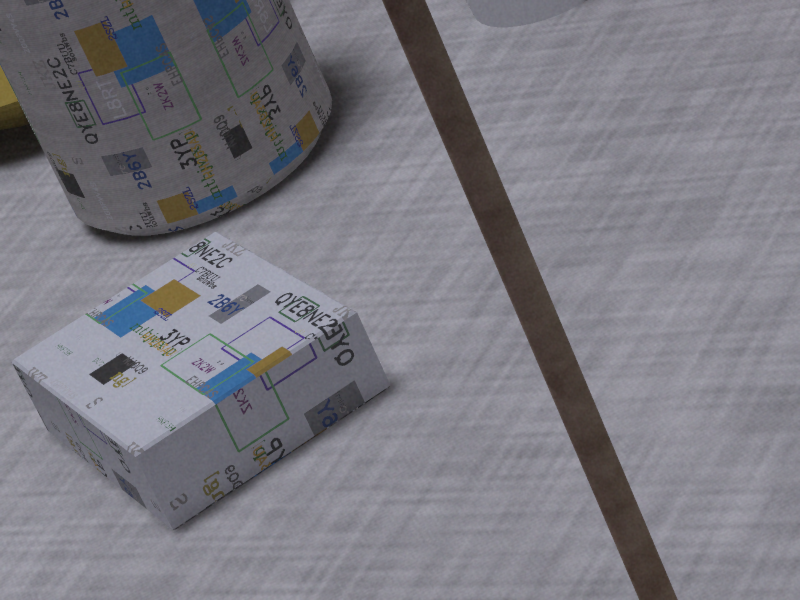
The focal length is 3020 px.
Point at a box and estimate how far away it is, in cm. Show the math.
Pixel: (201, 376)
Opposite edges: (79, 454), (322, 293)
Span in pixels = √((322 - 79)² + (454 - 293)²) = 291 px
Physical span ≈ 7.8 cm
Depth = focal length · physical span / span in pixels = 3020 · 7.8 / 291 = 80.9 cm
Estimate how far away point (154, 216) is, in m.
0.872
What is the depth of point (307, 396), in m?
0.745
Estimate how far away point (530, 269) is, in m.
0.512
